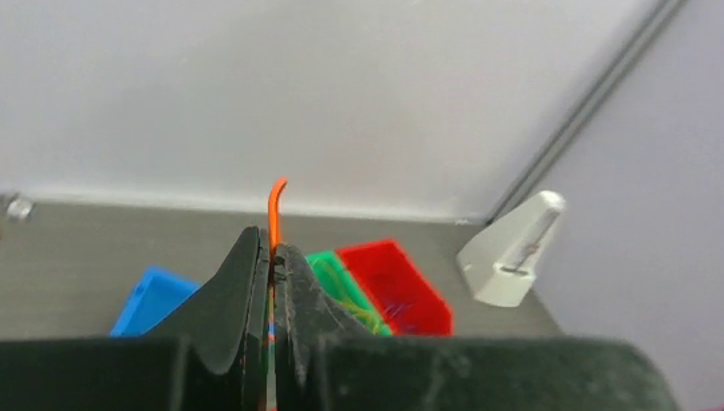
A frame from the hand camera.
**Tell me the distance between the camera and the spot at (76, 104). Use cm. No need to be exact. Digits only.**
68

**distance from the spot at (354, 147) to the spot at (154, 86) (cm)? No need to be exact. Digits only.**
34

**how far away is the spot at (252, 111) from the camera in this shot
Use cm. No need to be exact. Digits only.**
80

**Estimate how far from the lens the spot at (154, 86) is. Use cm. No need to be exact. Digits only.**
70

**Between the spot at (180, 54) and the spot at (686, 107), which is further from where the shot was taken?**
spot at (686, 107)

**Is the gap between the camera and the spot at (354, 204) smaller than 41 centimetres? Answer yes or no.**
No.

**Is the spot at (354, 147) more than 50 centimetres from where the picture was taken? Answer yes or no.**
Yes.

